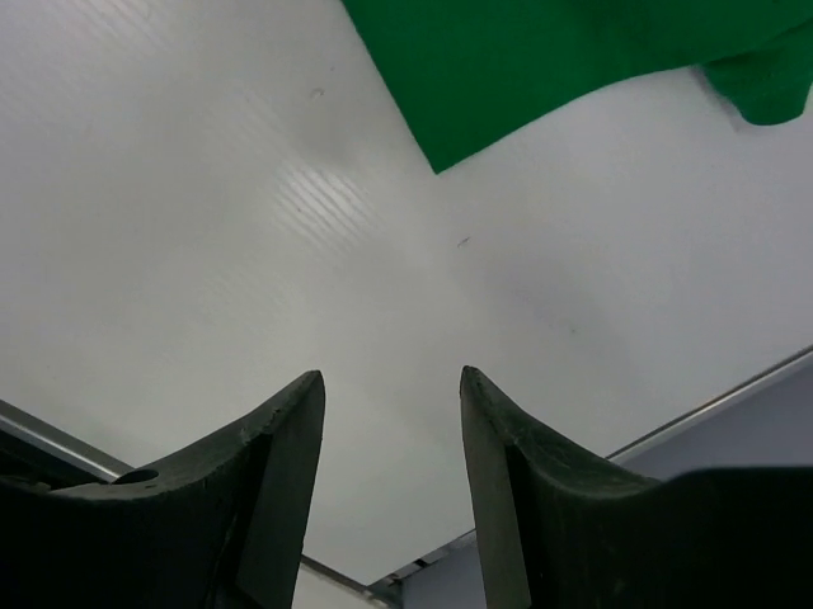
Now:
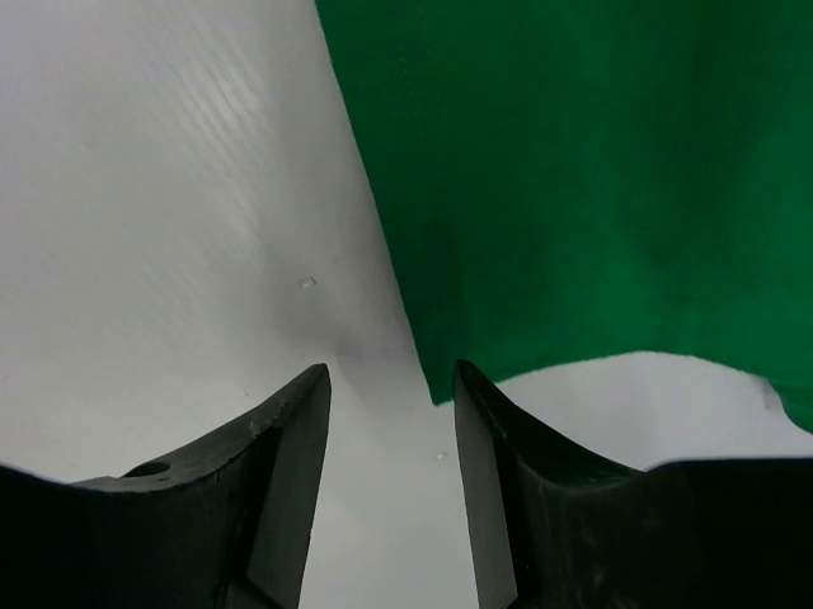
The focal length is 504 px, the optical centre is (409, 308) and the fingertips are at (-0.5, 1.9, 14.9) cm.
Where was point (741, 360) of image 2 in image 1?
[666, 58]
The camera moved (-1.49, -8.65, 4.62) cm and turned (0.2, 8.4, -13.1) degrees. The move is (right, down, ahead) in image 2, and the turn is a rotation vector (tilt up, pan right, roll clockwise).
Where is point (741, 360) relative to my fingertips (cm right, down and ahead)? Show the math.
Match in image 1: (666, 58)
Lens distortion: small
Without the rotation = (666, 58) rotated by (-0.2, -8.4, 13.1) degrees = (624, 129)
Disparity in y = 129 - 360 = -231 px
Pixels from centre = 129 - 308 = -179 px
Depth = (focal length * move down - pixels from centre * move ahead) / disparity = (504 * (-8.65) - (-179) * 4.62) / (-231) = (-4359.6 - (-826.98)) / (-231) = -3532.62 / (-231) = 15.3 cm
Right of the camera = (x - centre x) * depth / focal length = (741 - 409) * 15.3 / 504 = 10.1 cm
Down from the camera = (y - centre y) * depth / focal length = (360 - 308) * 15.3 / 504 = 1.6 cm
Offset = (right, down, depth) - fingertips = (10.1, 1.6, 15.3) - (-0.5, 1.9, 14.9) = (10.6, -0.3, 0.4) cm
Is that point where the fingertips would close? no
